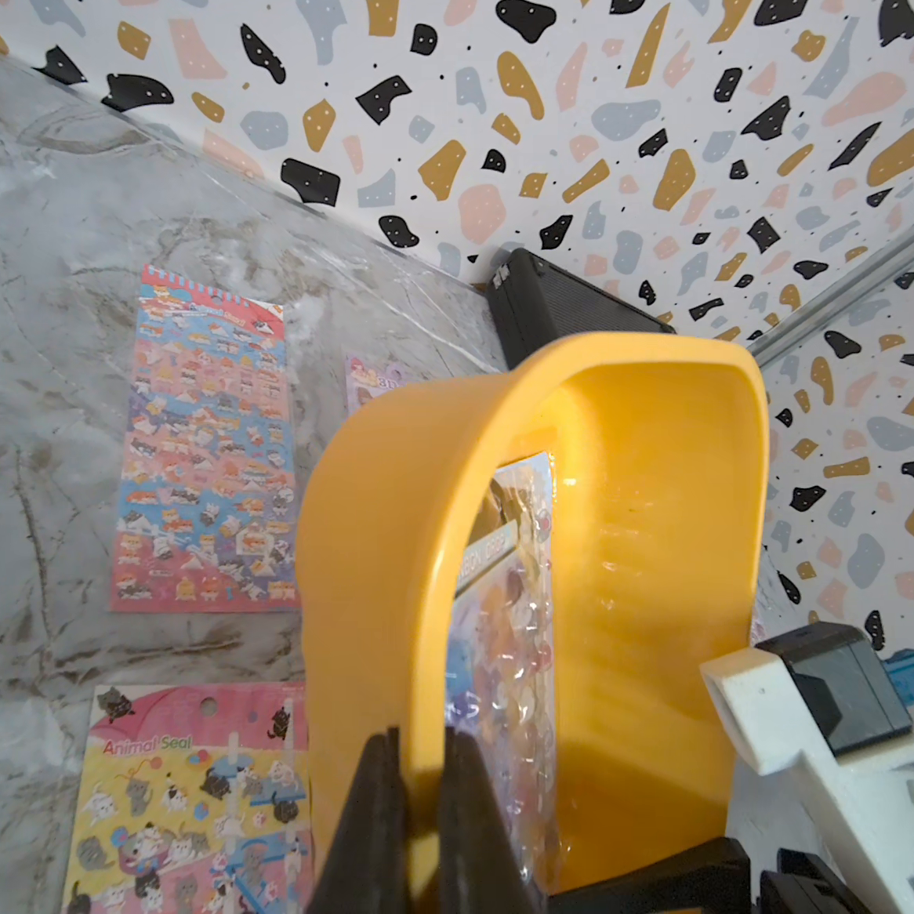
<question>Can I get the width of the sticker sheet @ <204, 556>?</question>
<answer>92 millimeters</answer>
<question>What's the depth to the sticker sheet @ <204, 556>?</question>
<answer>272 millimeters</answer>
